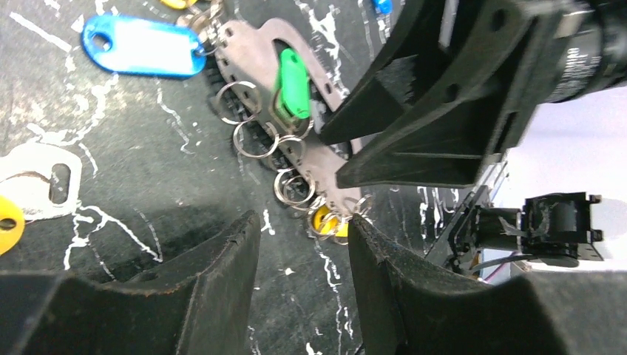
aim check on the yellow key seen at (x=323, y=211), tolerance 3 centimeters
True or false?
False.
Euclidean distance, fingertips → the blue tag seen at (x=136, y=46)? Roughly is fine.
10 centimeters.
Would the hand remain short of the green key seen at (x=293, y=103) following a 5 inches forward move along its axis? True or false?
False.
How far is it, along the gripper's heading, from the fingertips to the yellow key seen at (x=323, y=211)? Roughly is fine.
4 centimeters.
